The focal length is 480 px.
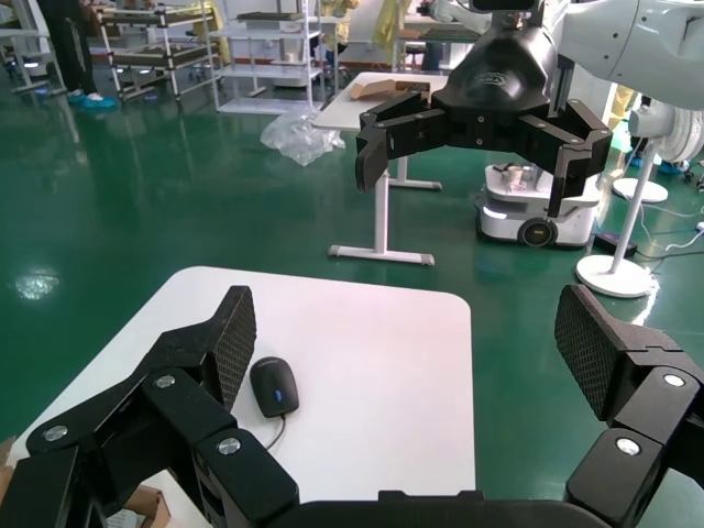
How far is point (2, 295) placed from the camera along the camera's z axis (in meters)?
2.647

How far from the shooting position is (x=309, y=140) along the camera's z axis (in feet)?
15.121

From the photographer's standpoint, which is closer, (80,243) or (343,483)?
(343,483)

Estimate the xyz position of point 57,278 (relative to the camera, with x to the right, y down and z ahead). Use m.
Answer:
(-1.659, 0.085, 2.783)

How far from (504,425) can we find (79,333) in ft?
6.658

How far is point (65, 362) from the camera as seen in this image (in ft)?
7.307

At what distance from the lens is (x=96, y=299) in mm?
2633

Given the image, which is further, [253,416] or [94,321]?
[94,321]

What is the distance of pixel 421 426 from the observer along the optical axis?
2.129 ft

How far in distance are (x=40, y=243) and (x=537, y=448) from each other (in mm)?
3087

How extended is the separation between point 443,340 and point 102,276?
8.373ft

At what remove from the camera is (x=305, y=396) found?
0.689 metres

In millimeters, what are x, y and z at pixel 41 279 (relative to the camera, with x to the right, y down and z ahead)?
(-1741, 90, 2768)

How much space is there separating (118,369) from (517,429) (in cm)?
161.3

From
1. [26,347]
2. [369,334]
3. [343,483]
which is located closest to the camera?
[343,483]

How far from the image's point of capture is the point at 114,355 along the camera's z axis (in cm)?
76.8

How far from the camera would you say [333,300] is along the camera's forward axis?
2.875 ft

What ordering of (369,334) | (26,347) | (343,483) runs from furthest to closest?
(26,347) → (369,334) → (343,483)

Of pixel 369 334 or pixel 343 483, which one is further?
pixel 369 334

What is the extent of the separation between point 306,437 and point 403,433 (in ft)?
0.424

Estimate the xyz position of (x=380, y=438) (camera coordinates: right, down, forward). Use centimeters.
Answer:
(3.8, 23.1, 63.0)

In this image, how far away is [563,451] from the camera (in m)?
1.792

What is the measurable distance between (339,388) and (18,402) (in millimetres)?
1939
